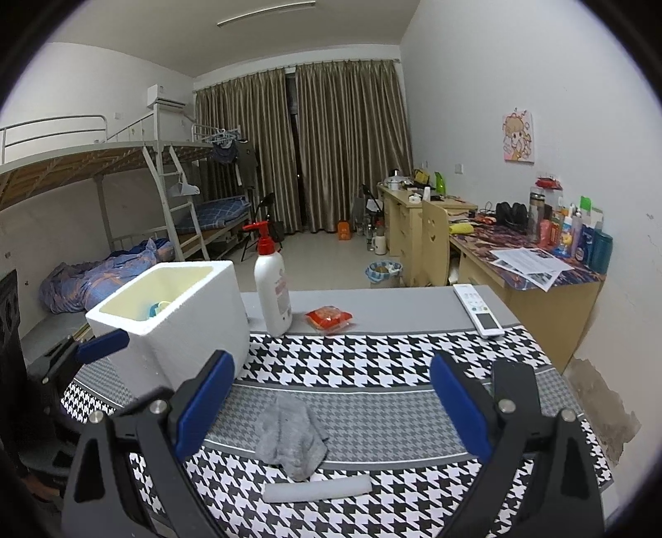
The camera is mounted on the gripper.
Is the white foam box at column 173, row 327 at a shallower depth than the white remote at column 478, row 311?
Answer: Yes.
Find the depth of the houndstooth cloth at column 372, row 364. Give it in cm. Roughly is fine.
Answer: Depth: 36cm.
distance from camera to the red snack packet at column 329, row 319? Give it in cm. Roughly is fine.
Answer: 44cm, roughly.
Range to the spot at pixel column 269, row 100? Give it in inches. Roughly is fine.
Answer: About 121in from the camera.
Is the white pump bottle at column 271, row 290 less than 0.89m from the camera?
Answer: Yes.
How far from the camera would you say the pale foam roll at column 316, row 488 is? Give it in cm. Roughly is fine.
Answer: It's about 19cm away.
